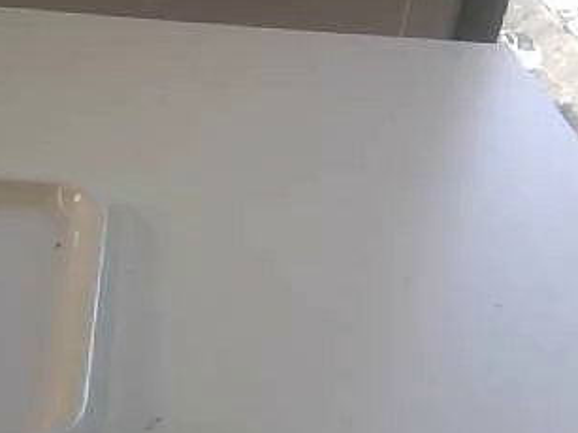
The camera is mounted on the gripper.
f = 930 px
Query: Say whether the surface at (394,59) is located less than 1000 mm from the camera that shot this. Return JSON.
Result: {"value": true}
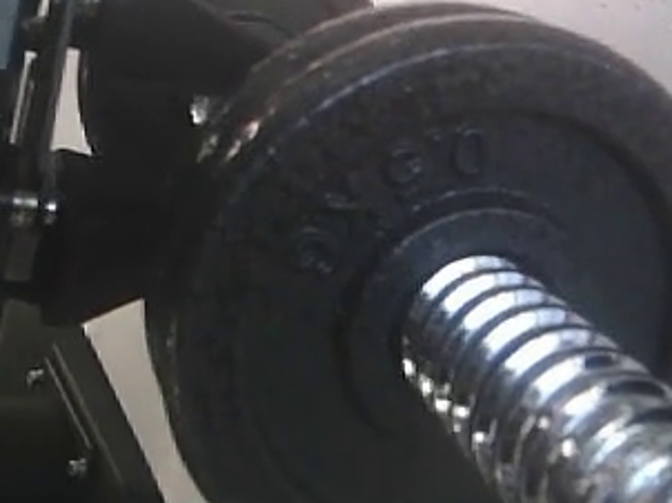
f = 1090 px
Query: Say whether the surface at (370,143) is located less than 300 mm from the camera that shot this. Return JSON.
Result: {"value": true}
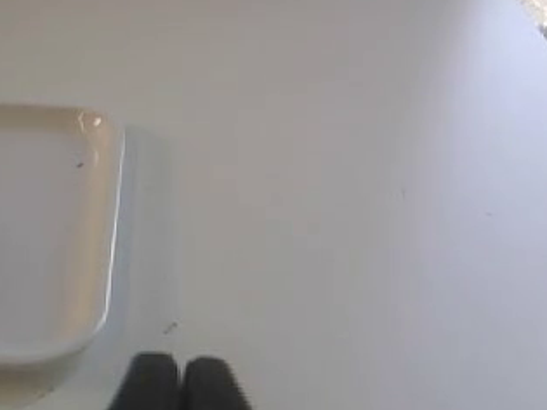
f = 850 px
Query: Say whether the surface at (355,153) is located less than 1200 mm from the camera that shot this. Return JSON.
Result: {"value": true}
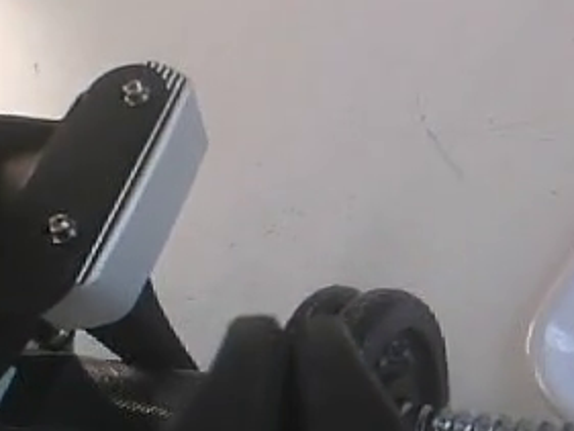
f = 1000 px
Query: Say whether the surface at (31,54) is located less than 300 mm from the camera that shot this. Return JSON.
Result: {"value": false}
